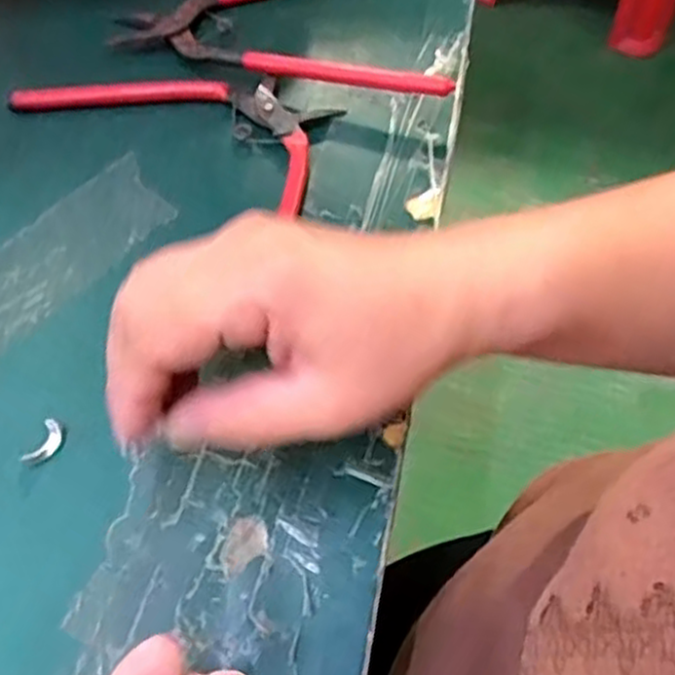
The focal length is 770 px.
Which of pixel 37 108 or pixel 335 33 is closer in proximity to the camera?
pixel 37 108

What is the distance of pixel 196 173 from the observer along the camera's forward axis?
1.162 feet

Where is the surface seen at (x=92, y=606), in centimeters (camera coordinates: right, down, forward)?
(-8.3, 9.1, 25.6)

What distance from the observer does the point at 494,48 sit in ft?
5.473

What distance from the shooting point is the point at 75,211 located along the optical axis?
13.45 inches

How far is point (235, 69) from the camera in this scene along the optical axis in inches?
14.75

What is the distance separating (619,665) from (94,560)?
0.566 ft

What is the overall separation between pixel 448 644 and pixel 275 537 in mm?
115

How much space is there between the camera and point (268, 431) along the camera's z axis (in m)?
0.235

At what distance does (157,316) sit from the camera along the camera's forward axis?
0.216m

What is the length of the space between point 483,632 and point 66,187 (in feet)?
0.862

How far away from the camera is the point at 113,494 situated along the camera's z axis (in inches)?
10.85

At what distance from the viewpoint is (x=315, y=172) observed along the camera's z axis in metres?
0.357

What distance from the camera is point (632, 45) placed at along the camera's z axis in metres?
1.513

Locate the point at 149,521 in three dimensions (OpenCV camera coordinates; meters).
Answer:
(-0.067, 0.065, 0.272)

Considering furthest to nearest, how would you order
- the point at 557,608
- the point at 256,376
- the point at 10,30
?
1. the point at 10,30
2. the point at 256,376
3. the point at 557,608

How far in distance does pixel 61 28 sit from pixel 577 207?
27.8cm

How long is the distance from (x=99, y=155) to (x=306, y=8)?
0.141 meters

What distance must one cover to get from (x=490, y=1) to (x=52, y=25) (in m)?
1.397

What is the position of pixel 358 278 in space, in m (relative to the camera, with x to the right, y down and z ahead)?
(0.006, -0.017, 0.221)

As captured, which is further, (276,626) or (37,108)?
(37,108)

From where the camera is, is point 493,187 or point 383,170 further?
point 493,187

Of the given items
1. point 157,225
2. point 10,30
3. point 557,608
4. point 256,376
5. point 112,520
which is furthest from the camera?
point 10,30
